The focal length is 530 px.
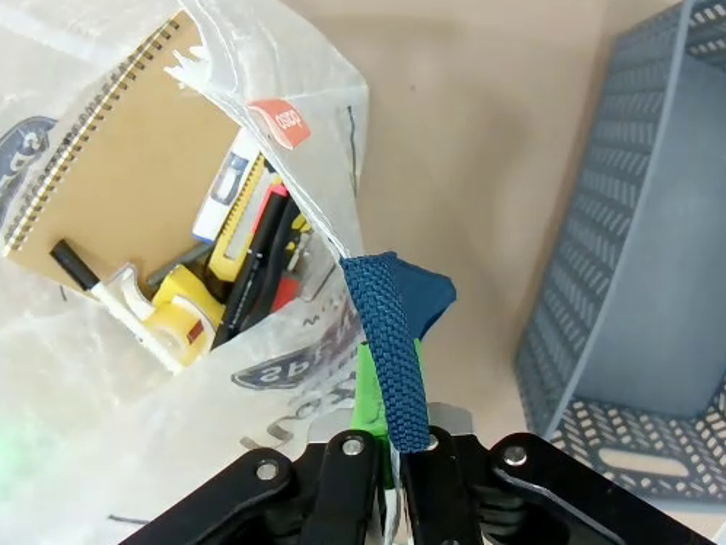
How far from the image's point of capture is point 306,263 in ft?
1.209

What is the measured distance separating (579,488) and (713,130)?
1.238 feet

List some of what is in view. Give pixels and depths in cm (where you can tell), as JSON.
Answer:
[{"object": "gray basket", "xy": [687, 261], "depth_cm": 37.4}, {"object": "brown spiral notebook", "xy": [111, 187]}]

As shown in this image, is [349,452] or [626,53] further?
[626,53]

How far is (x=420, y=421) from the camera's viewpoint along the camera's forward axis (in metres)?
0.104

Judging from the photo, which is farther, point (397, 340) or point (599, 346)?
point (599, 346)

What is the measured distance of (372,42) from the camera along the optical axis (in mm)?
341

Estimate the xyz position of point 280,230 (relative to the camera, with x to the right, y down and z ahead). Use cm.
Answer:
(-5.5, -2.8, 34.7)

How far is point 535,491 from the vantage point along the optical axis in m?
0.091

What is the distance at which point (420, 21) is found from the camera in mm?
335

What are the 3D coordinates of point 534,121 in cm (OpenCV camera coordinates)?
(12.3, -10.6, 35.2)

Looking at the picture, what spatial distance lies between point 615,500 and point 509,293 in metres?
0.313

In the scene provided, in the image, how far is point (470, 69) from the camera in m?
0.343

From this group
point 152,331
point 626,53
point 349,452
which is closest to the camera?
point 349,452

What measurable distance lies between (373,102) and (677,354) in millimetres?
329

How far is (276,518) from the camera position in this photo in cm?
9.5

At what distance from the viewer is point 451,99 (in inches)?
13.81
